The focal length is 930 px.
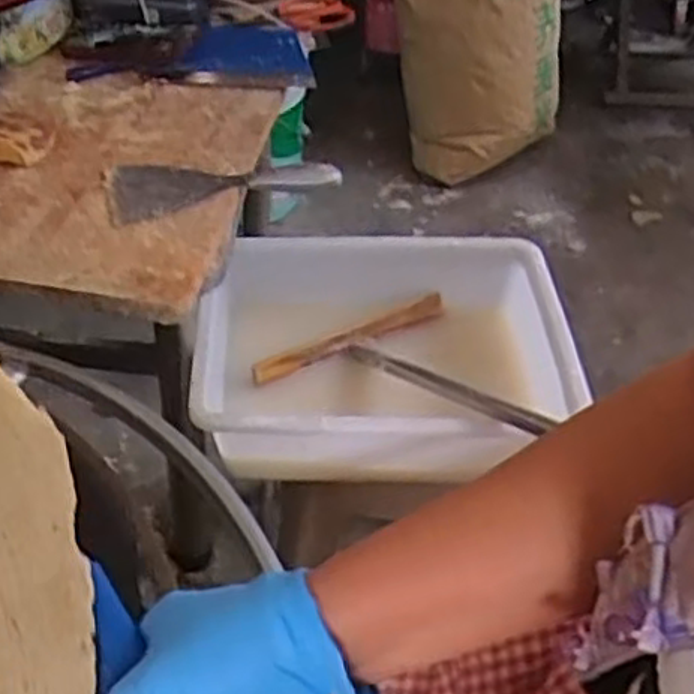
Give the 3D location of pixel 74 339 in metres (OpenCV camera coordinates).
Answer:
(-0.294, -0.008, 0.980)

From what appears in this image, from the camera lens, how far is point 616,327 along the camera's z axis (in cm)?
160.2

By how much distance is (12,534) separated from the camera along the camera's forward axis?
47.5 cm

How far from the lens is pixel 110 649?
417mm

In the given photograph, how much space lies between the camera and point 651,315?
5.347 feet

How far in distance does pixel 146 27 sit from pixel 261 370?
1.468 ft

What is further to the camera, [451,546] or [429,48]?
[429,48]

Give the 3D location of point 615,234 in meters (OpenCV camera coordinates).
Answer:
(0.487, -0.209, 1.779)

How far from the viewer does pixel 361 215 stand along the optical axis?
1.919 meters

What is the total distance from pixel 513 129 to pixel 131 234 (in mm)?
1205

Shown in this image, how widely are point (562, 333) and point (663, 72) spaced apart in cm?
146.4

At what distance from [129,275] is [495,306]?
0.439 metres

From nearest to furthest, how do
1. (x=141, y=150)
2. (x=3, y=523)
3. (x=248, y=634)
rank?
1. (x=248, y=634)
2. (x=3, y=523)
3. (x=141, y=150)

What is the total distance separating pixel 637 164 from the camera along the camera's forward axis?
1.923 m

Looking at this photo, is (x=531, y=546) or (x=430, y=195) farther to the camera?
(x=430, y=195)

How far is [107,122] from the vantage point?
0.964 metres

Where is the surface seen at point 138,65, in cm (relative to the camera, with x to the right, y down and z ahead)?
(-23.9, -32.4, 103.7)

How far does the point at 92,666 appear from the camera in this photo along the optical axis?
0.412 meters

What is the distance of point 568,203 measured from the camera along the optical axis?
1.828 metres

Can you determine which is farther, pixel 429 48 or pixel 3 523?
pixel 429 48

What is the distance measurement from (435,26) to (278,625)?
1.502 metres

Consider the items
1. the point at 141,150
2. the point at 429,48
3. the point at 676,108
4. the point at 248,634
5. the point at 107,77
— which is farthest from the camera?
the point at 676,108

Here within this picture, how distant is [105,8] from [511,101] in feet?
2.976
